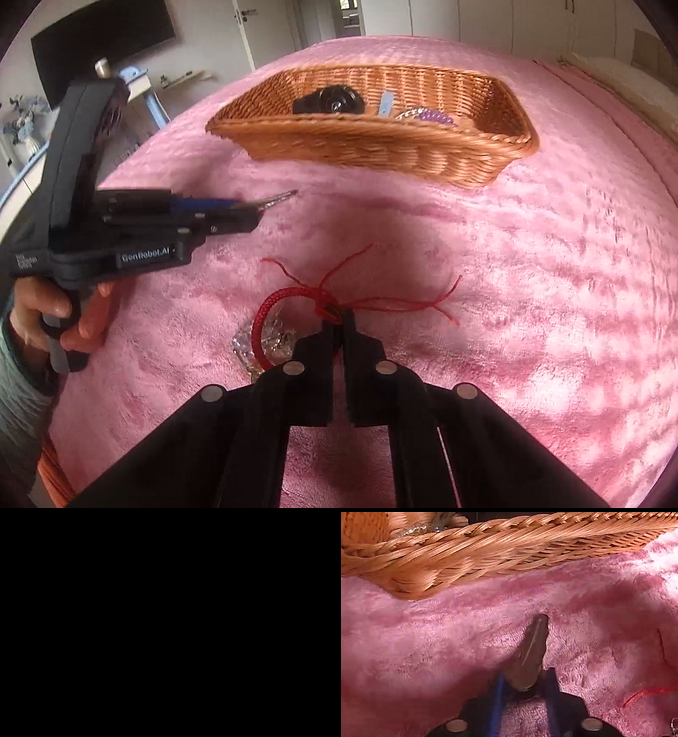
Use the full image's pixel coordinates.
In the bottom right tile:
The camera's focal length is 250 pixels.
From the image, the width of the silver hair clip at pixel (531, 649) is estimated at 0.015 m.
Comparing the wicker basket at pixel (428, 561) and the silver hair clip at pixel (531, 649), the more distant object is the silver hair clip.
